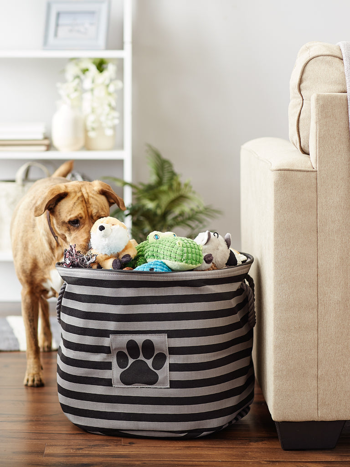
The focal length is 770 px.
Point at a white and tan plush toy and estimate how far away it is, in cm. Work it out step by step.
Location: (111, 244)
Endpoints: (104, 217), (118, 268)
Span in pixels = sqrt((118 - 104)^2 + (268 - 217)^2) = 53 px
Physical span: about 11.8 cm
Depth = focal length * physical span / span in pixels = 770 * 11.8 / 53 = 171.4 cm
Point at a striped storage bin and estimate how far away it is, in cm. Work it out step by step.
Location: (156, 350)
Endpoints: (58, 354), (251, 346)
Span in pixels = sqrt((251 - 58)^2 + (354 - 346)^2) = 193 px
Physical span: about 41.2 cm
Depth = focal length * physical span / span in pixels = 770 * 41.2 / 193 = 164.4 cm
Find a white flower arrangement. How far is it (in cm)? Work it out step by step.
Location: (92, 92)
Endpoints: (79, 58), (108, 135)
Span in pixels = sqrt((108 - 79)^2 + (135 - 58)^2) = 82 px
Physical span: about 29.9 cm
Depth = focal length * physical span / span in pixels = 770 * 29.9 / 82 = 280.8 cm
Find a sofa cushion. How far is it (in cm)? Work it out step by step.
Location: (310, 82)
Endpoints: (293, 143), (326, 43)
Span in pixels = sqrt((326 - 293)^2 + (143 - 43)^2) = 105 px
Physical span: about 21.7 cm
Depth = focal length * physical span / span in pixels = 770 * 21.7 / 105 = 159.1 cm
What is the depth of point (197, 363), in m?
1.634
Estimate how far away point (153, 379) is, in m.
1.633
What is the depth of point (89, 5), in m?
2.857
